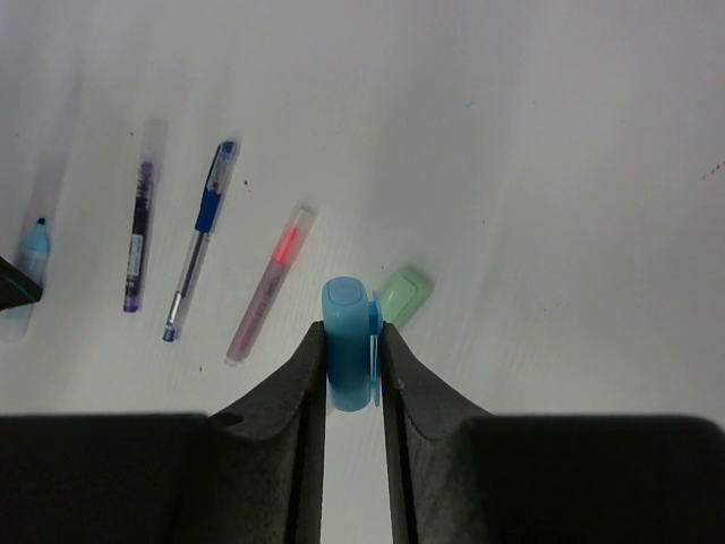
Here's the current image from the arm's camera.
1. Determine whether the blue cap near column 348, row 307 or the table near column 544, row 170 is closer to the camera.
The blue cap.
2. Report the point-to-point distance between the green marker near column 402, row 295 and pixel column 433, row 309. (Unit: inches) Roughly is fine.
1 inch.
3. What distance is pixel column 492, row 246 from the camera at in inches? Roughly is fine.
11 inches.
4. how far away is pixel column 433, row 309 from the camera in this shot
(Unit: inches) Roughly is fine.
11 inches.
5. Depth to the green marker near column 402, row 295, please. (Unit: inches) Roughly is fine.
11 inches.
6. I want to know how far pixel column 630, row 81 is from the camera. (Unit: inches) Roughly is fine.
10 inches.
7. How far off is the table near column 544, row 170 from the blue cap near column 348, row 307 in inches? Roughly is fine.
7 inches.
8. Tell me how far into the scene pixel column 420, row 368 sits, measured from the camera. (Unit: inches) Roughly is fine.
4 inches.
